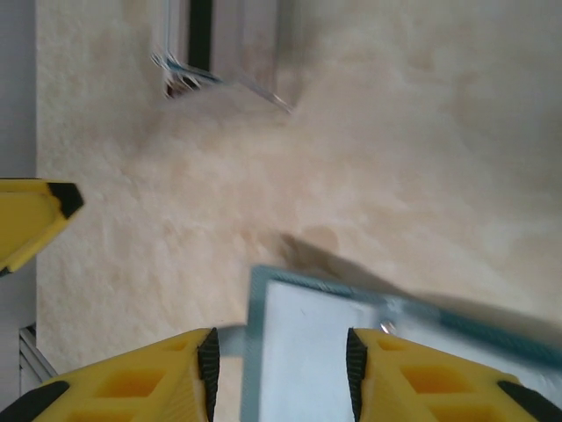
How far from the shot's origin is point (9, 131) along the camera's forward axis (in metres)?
0.572

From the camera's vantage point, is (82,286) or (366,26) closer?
(366,26)

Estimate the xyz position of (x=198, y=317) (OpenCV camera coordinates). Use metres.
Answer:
(-0.065, 0.081, 0.273)

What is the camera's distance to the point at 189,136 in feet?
0.885

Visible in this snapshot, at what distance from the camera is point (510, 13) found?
0.438ft

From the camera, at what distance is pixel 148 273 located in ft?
1.046

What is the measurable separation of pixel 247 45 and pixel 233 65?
0.015 meters

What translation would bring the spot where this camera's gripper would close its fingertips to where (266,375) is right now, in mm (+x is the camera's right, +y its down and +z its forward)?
(-10, 63, 116)

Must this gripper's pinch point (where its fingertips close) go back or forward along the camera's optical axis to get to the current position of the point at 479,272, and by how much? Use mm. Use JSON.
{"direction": "forward", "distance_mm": 51}

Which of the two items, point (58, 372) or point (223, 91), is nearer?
point (223, 91)

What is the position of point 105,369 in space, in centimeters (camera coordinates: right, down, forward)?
(-3.5, 3.1, 6.8)

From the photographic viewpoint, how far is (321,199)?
0.634ft

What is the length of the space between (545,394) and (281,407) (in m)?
0.132

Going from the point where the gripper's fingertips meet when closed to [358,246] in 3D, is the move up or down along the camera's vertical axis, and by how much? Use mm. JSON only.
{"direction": "up", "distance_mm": 19}

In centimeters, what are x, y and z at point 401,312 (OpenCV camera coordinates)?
(5.6, 4.6, 16.1)

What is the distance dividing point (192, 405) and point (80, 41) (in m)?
0.460

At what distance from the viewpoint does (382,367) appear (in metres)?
0.069

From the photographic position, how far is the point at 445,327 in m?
0.149

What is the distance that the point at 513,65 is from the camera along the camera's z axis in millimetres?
134

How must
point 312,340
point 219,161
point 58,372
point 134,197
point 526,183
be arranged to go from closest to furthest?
point 526,183
point 312,340
point 219,161
point 134,197
point 58,372

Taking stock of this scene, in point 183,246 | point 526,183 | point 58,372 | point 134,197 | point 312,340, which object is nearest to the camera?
point 526,183

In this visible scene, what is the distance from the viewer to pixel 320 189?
194mm

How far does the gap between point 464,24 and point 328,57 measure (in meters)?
0.067

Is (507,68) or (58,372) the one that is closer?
(507,68)

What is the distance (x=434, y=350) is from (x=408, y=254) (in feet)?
0.304

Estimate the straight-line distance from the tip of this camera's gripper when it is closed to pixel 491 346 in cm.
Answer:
9.8
